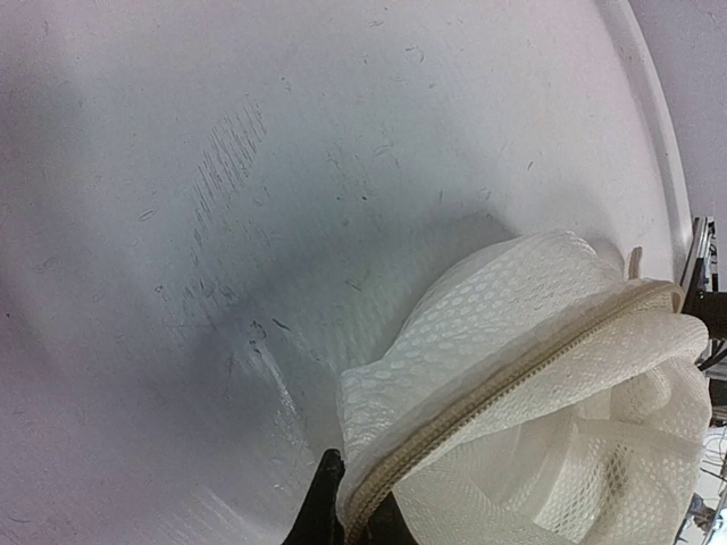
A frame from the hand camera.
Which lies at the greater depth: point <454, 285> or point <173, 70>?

point <454, 285>

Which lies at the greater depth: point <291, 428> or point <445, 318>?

point <445, 318>

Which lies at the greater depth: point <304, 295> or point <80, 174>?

point <304, 295>

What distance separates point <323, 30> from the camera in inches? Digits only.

4.8

